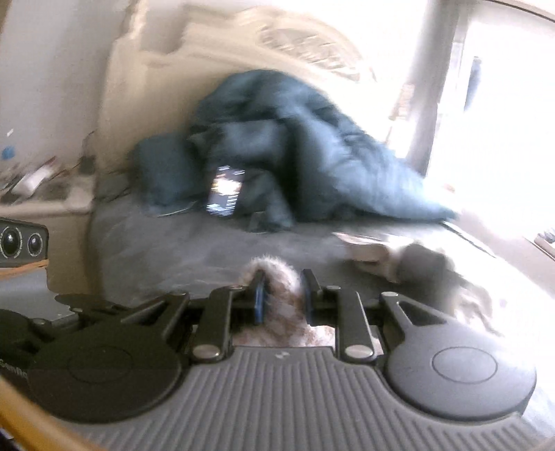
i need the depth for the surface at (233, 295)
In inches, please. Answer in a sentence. The camera is separated from the surface at (233, 295) by 3.8 inches.
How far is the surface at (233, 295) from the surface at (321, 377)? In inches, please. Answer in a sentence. Between the surface at (233, 295) and the surface at (321, 377), the distance is 2.0 inches.
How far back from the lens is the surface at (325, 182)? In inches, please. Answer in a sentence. From the viewpoint of this photo, the surface at (325, 182) is 33.1 inches away.
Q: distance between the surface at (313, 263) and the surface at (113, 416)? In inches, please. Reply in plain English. Straight-line distance, the surface at (313, 263) to the surface at (113, 416): 25.5 inches.
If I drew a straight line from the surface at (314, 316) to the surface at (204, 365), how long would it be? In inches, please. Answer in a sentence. The vector from the surface at (314, 316) to the surface at (204, 365) has a length of 1.8 inches.
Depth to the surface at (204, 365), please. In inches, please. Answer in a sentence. Looking through the camera, the surface at (204, 365) is about 2.3 inches away.
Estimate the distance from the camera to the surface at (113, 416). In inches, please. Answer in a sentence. The distance between the camera and the surface at (113, 416) comes out to 1.4 inches.
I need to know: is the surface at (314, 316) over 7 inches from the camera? no
